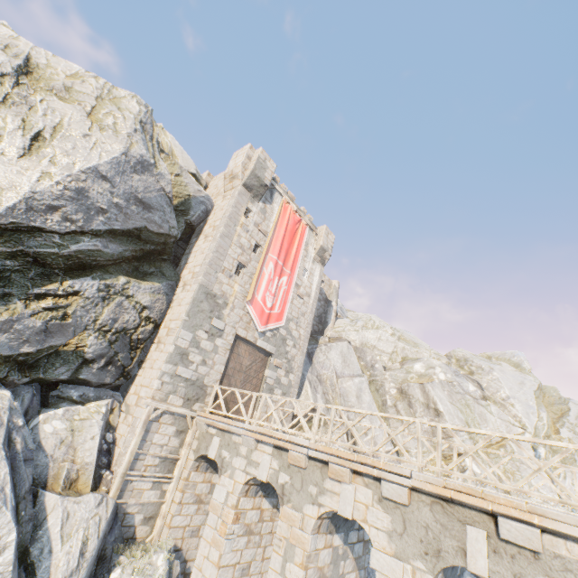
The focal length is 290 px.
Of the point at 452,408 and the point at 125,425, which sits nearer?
the point at 125,425

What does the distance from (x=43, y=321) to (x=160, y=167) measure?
26.7ft

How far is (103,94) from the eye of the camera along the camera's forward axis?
13.0 m

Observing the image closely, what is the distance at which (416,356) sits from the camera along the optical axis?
90.3 ft

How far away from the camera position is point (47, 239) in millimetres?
9227

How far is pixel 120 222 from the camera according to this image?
1155cm

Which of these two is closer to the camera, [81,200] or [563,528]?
[563,528]

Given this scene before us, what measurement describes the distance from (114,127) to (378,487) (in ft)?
52.1

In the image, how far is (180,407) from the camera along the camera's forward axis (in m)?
12.2

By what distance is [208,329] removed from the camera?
1371 centimetres

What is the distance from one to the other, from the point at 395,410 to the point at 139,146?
24.0m

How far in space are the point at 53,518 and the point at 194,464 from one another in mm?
4706

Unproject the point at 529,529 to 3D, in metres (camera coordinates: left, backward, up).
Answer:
(-4.53, -5.44, -4.53)

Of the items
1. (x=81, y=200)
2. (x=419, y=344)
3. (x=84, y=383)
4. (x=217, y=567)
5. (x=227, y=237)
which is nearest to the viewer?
(x=217, y=567)

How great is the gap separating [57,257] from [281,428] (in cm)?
942

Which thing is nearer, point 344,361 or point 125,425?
point 125,425

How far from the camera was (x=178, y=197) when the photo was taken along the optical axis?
15555 millimetres

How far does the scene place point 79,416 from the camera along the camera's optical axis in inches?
414

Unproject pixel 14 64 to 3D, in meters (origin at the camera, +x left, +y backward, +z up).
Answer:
(10.34, -10.91, 8.47)

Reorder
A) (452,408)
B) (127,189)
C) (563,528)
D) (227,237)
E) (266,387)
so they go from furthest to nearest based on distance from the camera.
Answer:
(452,408) → (266,387) → (227,237) → (127,189) → (563,528)

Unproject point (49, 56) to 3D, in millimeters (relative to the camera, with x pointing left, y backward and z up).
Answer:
(10598, -12773, 10279)

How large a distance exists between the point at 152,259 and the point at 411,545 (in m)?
14.3

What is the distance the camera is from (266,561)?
34.2 ft
